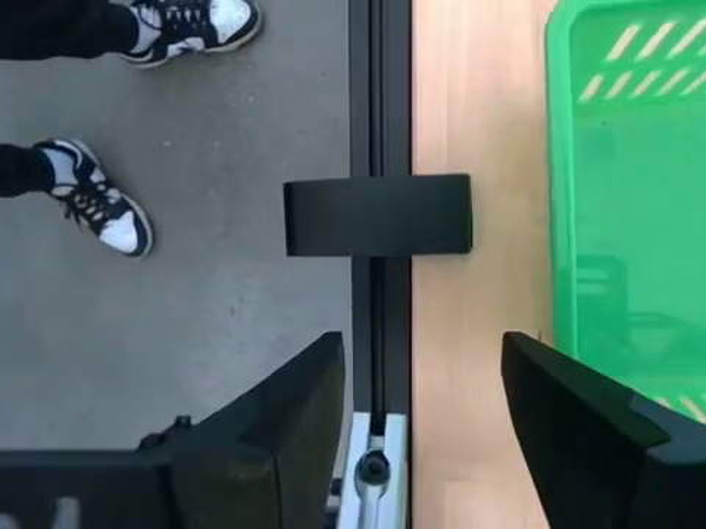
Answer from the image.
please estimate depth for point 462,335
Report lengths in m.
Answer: 0.155 meters.
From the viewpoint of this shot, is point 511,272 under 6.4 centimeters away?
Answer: No.
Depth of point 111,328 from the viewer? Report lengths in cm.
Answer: 115.0 centimeters.
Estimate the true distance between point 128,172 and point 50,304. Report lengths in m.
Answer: 0.381 meters.
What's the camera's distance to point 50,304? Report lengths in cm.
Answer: 117.7 centimeters.
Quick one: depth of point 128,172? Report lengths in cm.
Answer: 110.1 centimeters.
